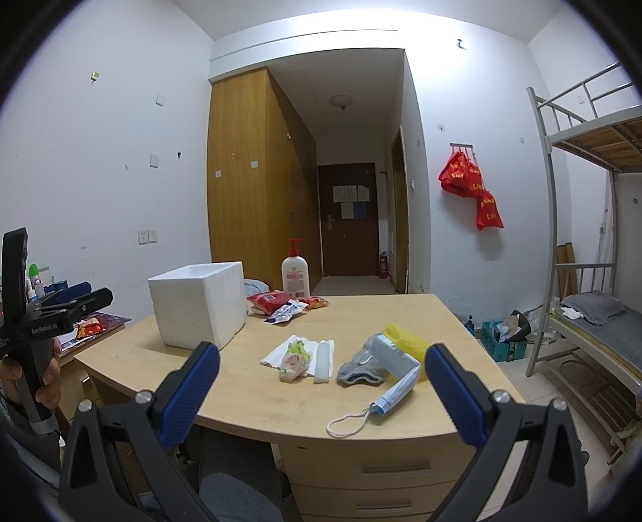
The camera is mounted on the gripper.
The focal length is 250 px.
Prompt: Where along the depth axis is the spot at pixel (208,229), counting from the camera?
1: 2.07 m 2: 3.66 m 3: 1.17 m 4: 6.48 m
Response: 1: 2.07 m

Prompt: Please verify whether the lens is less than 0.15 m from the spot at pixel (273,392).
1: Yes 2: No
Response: 2: No

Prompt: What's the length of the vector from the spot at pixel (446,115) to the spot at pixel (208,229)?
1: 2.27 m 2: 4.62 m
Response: 1: 2.27 m

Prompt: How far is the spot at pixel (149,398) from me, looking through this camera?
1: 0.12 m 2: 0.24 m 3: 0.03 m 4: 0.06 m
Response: 4: 0.06 m

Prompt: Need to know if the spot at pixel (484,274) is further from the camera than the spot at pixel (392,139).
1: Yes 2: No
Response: 2: No

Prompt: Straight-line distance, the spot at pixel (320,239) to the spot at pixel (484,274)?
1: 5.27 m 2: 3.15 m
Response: 2: 3.15 m

